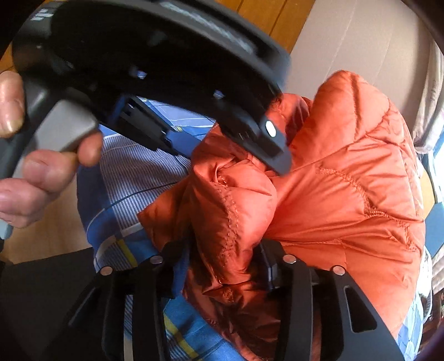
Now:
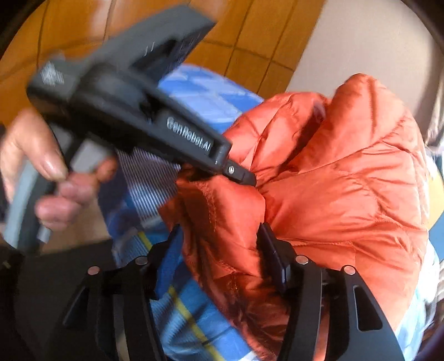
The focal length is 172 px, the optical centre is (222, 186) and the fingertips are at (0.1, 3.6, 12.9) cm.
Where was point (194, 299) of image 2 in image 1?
[179, 312]
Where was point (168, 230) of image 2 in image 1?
[148, 237]
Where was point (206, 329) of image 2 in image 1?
[195, 344]
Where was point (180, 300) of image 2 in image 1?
[164, 314]
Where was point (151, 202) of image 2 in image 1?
[130, 207]
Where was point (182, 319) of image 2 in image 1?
[168, 334]
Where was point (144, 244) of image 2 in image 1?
[123, 252]
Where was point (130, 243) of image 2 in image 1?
[109, 252]
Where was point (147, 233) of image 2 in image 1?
[126, 242]
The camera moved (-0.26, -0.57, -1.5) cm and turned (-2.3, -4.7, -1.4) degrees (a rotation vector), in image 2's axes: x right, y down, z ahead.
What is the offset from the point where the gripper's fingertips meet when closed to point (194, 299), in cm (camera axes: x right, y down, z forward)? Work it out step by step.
Match in image 1: (179, 312)
Lens distortion: too large to triangulate
Estimated depth ≈ 13.1 cm
Right of the camera ≈ -2.5 cm
Down from the camera ≈ 10.4 cm
From the fingertips = (right, down, depth) - fingertips = (-2.5, 10.4, 13.1) - (0.1, 3.6, 12.9) = (-2.6, 6.8, 0.2) cm
Between the fingers? no
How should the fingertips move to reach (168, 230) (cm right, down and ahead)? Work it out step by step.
Match in image 1: (148, 237)
Lens distortion: too large to triangulate
Estimated depth ≈ 16.7 cm
Right of the camera ≈ -5.6 cm
Down from the camera ≈ 4.5 cm
From the fingertips = (right, down, depth) - fingertips = (-5.6, 4.5, 16.7) - (0.1, 3.6, 12.9) = (-5.7, 0.9, 3.8) cm
Between the fingers? no
